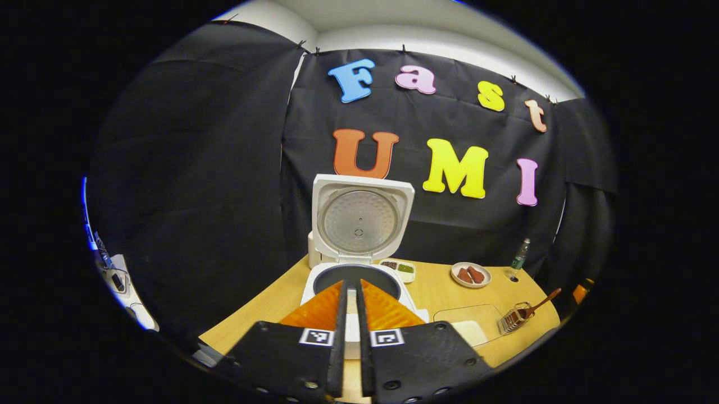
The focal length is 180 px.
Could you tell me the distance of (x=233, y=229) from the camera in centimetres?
65.3

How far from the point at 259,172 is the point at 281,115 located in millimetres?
350

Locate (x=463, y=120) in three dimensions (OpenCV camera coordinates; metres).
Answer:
(0.516, -0.473, 0.681)

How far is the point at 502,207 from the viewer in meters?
0.68

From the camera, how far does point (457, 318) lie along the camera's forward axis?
1.153 ft

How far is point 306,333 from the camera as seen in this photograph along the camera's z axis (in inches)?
2.46

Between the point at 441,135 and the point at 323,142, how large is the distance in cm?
57.1

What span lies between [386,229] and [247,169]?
652 millimetres

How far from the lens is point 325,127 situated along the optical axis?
805 millimetres

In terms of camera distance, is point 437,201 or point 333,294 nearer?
point 333,294

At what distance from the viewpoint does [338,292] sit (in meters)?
0.12

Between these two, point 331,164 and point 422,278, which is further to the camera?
point 331,164

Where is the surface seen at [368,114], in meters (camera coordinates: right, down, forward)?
(0.046, -0.497, 0.765)

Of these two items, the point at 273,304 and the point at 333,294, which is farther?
the point at 273,304

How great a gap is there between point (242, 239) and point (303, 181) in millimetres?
445

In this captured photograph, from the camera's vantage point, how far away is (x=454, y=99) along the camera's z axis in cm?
66.5

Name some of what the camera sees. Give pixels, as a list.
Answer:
- rice cooker (354, 264)

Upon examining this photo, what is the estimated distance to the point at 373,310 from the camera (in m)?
0.10
